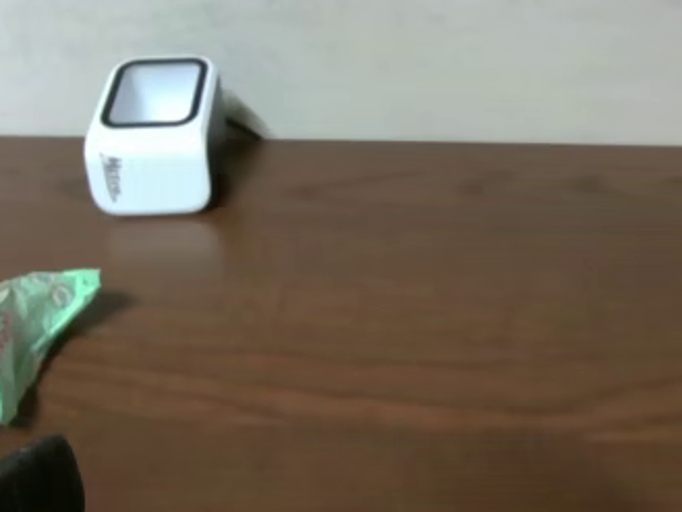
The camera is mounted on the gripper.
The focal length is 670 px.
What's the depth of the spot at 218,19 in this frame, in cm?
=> Looks like 57.6 cm.
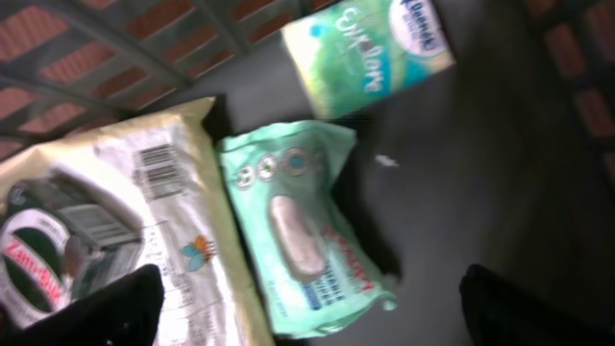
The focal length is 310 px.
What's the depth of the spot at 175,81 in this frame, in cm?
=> Looks like 16.0 cm.
